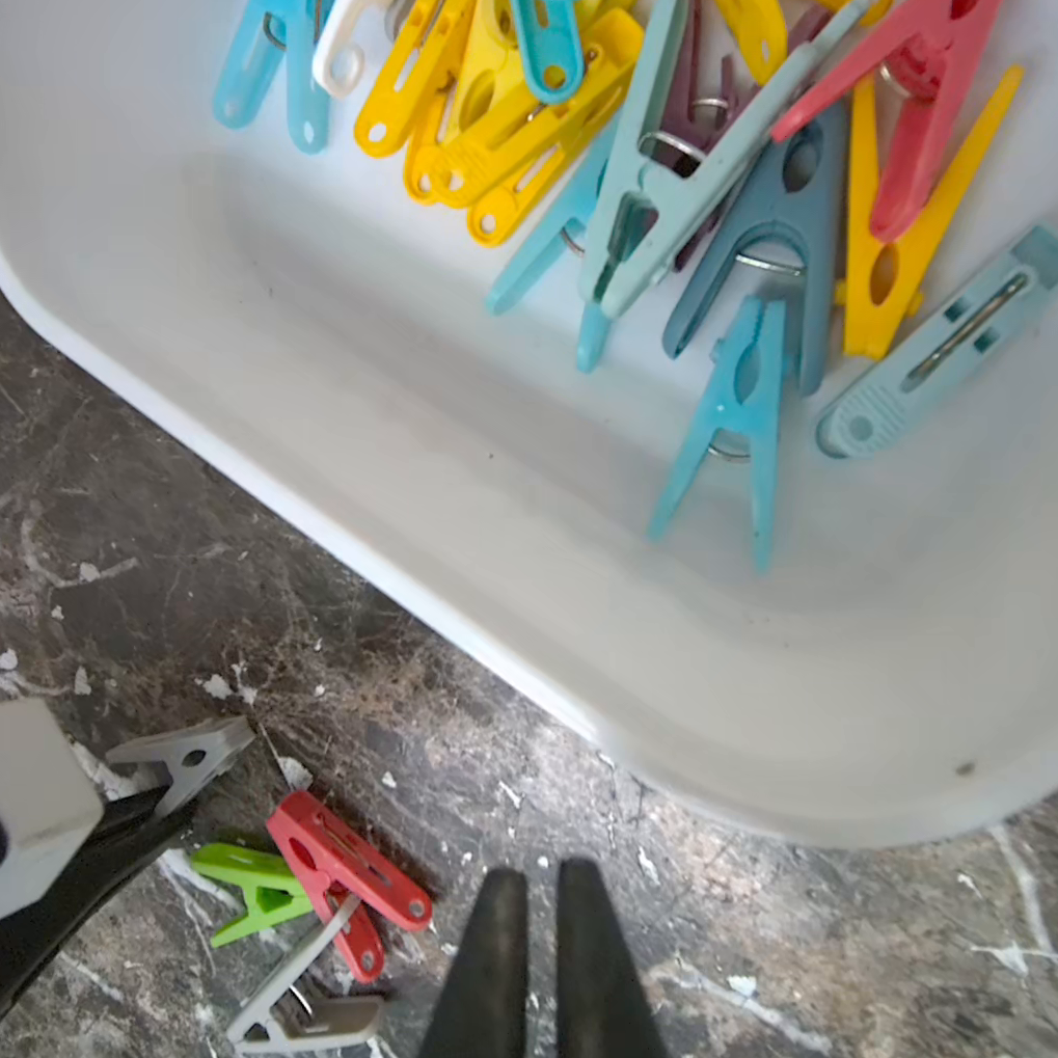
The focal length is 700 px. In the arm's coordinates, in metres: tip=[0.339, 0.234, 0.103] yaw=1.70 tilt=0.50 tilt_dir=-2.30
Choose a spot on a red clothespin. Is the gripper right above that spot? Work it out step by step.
Red clothespin: pixel (932, 35)
Going straight down, the gripper lands at: (661, 685)
Error right in the picture: about 0.051 m
Error up in the picture: about 0.129 m
Picture right, in the arm's axes = (cos(yaw), sin(yaw)) = (cos(1.70), sin(1.70)) = (-0.129, 0.992)
Picture up, in the arm's axes = (-sin(yaw), cos(yaw)) = (-0.992, -0.129)
Move = error right * picture right + error up * picture up = 0.051 * (-0.129, 0.992) + 0.129 * (-0.992, -0.129) = (-0.135, 0.034) m
Target = tip + move = (0.339, 0.234) + (-0.135, 0.034) = (0.204, 0.268) m
Distance to move = sqrt((-0.135)^2 + 0.034^2) = 0.139 m
Lined up (within 0.02 m)? 0.139 >= 0.02, so no
